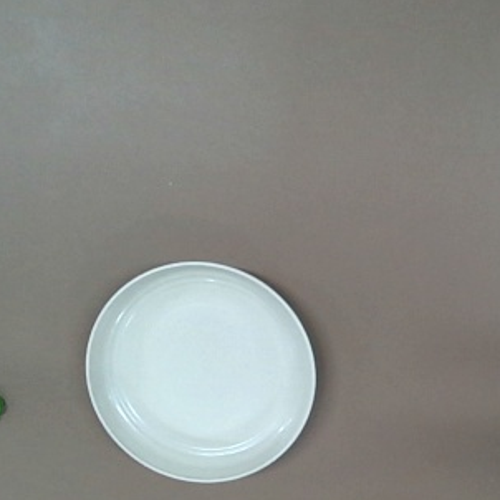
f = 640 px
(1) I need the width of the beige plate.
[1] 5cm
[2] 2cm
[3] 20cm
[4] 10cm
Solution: 3
